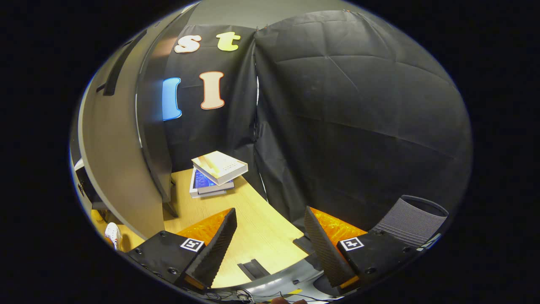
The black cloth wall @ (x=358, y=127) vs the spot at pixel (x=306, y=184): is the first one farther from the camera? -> nope
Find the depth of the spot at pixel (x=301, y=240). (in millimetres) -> 312 mm
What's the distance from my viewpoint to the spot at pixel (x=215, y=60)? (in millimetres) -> 629 mm
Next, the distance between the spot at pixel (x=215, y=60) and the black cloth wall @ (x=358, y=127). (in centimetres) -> 95.6 cm
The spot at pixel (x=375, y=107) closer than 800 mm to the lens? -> yep
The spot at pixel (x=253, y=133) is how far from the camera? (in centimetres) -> 94.9 cm
